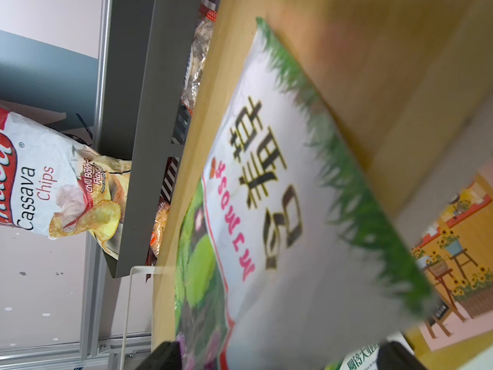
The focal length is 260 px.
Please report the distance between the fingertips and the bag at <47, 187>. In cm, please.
36.3 centimetres
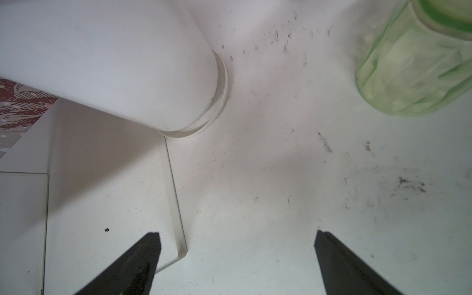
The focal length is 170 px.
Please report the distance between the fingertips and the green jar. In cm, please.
14.7 centimetres
